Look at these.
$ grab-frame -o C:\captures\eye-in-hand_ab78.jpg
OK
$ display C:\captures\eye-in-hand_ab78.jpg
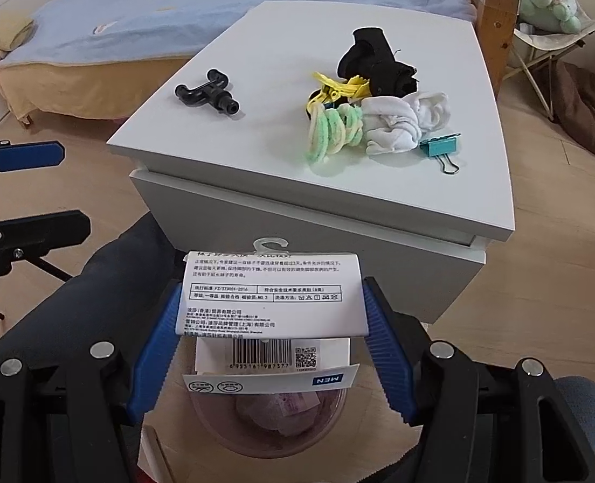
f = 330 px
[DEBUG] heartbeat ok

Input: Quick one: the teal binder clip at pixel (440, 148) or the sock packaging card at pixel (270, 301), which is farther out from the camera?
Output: Looks like the teal binder clip.
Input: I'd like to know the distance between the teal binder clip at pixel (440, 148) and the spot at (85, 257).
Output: roughly 90.5 cm
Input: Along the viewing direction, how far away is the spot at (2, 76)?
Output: I'd say 88.7 cm.
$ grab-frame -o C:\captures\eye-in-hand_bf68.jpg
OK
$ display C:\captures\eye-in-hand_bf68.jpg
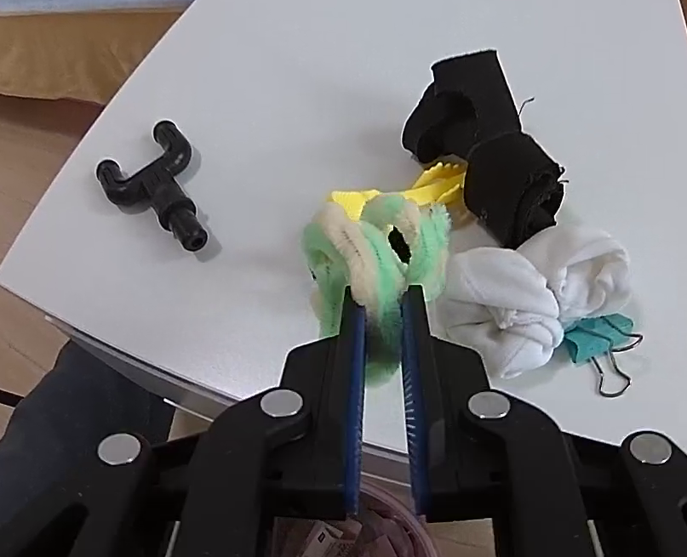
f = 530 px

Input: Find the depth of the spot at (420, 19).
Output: I'd say 28.6 cm.
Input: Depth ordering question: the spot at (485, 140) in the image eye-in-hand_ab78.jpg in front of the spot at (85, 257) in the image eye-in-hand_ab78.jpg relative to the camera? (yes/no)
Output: Yes
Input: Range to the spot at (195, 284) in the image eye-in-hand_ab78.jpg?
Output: About 11.3 cm.
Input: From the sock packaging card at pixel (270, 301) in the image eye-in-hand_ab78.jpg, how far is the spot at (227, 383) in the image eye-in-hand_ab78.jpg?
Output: It's about 3.8 cm.
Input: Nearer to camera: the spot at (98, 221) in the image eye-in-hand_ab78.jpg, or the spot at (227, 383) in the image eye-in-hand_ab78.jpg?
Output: The closer one is the spot at (227, 383) in the image eye-in-hand_ab78.jpg.
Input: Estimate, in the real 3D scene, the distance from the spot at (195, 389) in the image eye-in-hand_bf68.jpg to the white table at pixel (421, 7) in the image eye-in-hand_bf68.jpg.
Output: Estimated: 25.5 cm.
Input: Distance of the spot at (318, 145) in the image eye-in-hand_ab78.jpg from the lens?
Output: It's 20.6 cm away.
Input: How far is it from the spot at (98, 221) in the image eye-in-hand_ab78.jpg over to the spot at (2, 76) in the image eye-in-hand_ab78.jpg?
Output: About 96.7 cm, straight-line.
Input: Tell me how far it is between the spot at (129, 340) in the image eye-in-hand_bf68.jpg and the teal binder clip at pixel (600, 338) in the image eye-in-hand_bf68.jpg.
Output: I'd say 19.0 cm.
